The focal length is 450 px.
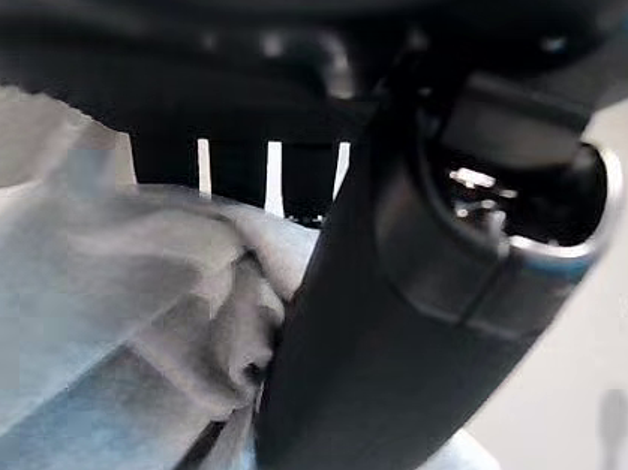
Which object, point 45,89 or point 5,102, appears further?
point 5,102

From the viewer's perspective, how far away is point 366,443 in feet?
0.26

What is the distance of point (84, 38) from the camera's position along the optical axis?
6.3 cm

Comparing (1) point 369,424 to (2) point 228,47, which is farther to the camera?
(1) point 369,424

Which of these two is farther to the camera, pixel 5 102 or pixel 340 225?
pixel 5 102

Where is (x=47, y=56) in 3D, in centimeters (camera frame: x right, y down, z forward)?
(-4.0, -2.7, 6.9)

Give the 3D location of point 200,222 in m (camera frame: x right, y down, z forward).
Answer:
(-0.023, -0.002, 0.089)

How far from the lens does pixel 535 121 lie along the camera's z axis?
0.220 ft

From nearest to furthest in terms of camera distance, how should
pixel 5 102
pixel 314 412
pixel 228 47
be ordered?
pixel 228 47
pixel 314 412
pixel 5 102

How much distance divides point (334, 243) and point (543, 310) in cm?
3.1

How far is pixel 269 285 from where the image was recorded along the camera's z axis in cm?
8.4

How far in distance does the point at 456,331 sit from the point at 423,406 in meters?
0.02

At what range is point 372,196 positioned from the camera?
66 mm

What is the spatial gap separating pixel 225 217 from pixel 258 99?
30 millimetres

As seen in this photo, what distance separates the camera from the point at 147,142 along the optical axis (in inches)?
3.56

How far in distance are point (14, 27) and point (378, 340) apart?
0.224ft

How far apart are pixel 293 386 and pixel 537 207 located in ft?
0.15

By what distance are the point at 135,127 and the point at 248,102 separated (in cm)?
2.6

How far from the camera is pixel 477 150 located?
69 mm

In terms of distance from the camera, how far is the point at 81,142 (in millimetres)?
141

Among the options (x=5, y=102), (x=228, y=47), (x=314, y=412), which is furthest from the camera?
(x=5, y=102)

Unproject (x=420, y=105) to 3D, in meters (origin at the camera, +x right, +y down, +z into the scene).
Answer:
(0.015, -0.018, 0.068)

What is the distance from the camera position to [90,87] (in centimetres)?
7.0
